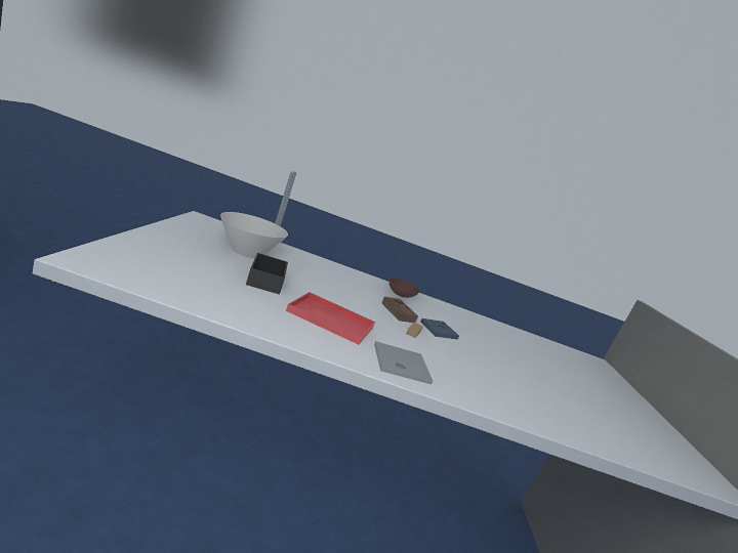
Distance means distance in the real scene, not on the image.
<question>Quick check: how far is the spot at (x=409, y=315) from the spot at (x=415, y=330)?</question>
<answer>about 8 cm</answer>
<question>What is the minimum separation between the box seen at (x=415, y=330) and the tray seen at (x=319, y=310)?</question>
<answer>about 9 cm</answer>
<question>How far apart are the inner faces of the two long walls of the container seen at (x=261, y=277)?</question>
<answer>about 7 cm</answer>
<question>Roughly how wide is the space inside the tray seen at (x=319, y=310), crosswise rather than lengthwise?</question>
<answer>about 11 cm</answer>
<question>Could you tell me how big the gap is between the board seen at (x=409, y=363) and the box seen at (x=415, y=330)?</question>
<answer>about 9 cm</answer>
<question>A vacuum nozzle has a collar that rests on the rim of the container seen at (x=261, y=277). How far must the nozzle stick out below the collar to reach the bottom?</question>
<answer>about 4 cm</answer>
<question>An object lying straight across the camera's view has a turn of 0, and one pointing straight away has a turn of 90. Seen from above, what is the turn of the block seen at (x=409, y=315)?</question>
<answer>about 63°</answer>
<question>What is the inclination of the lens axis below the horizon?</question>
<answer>about 16°</answer>
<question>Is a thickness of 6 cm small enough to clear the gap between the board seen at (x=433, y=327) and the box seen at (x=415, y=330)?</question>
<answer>no</answer>
